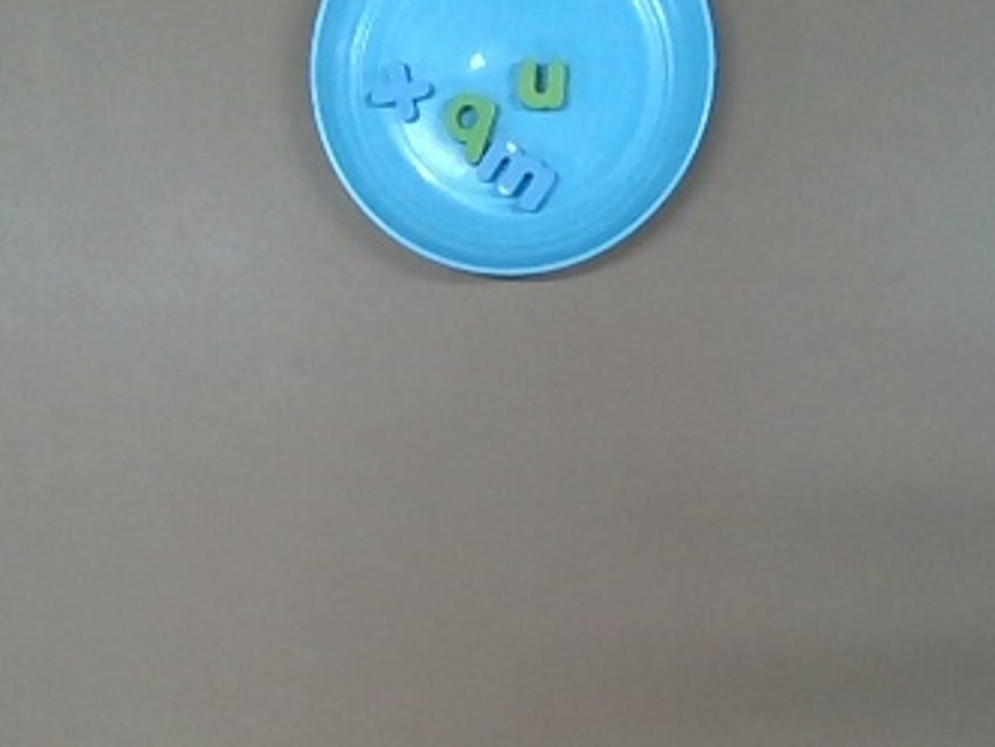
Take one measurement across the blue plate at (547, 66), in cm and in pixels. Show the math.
Actual size ≈ 20.0 cm
Edge pixels: (313, 66), (714, 66)
Size in pixels = 714 − 313 = 401 px
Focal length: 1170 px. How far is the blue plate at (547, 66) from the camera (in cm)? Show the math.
Distance = focal length × actual size / size in pixels = 1170 × 20.0 / 401 = 58.4 cm
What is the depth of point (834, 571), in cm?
62.5
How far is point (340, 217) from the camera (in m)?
0.613
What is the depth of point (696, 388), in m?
0.614
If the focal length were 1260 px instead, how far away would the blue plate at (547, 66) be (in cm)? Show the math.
Distance = focal length × actual size / size in pixels = 1260 × 20.0 / 401 = 62.8 cm
